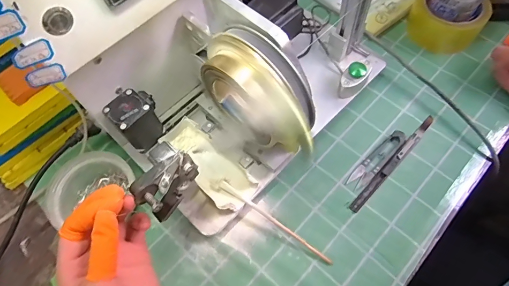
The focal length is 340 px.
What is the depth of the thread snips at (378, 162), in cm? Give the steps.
Edge pixels: (404, 133), (354, 189)
Real size ≈ 9.7 cm
Size in the image = √((404 - 354)² + (189 - 133)²) = 75 px
Depth = focal length × real size / size in the image = 340 × 9.7 / 75 = 44.0 cm
